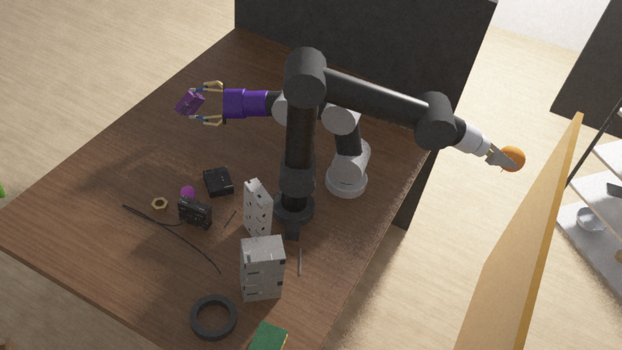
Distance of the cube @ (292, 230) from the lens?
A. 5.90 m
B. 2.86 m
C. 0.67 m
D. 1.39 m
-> D.
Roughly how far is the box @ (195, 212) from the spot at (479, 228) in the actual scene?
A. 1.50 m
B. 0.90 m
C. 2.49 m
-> A.
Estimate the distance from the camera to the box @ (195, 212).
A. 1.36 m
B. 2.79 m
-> A.
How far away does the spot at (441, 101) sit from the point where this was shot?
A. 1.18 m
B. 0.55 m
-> A.
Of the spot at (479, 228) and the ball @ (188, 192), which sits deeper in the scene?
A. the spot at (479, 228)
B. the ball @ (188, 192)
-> A.
